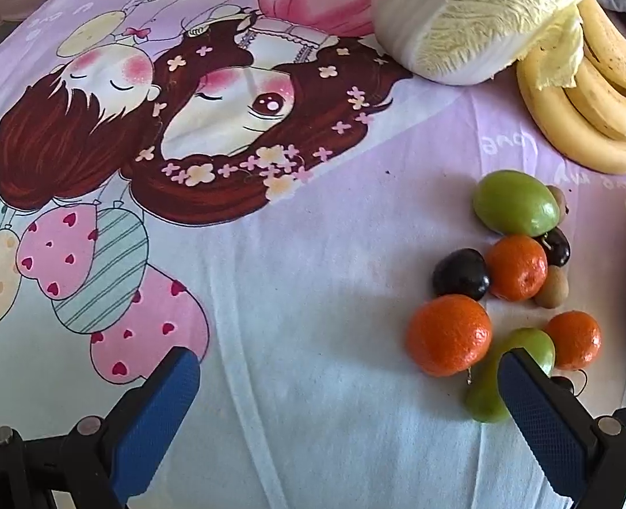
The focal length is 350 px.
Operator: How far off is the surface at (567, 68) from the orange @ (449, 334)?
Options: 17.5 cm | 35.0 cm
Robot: 17.5 cm
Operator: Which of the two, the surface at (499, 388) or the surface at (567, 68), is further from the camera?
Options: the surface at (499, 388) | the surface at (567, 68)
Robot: the surface at (567, 68)
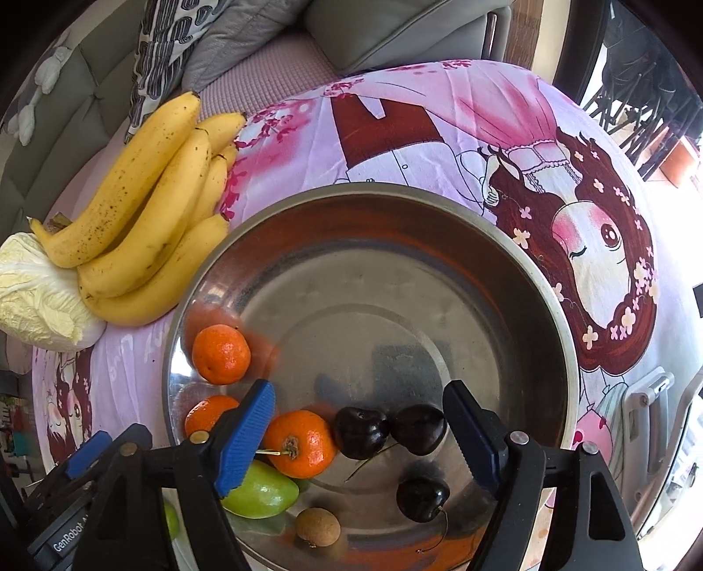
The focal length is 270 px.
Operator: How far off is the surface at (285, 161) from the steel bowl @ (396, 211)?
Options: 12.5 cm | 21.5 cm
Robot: 12.5 cm
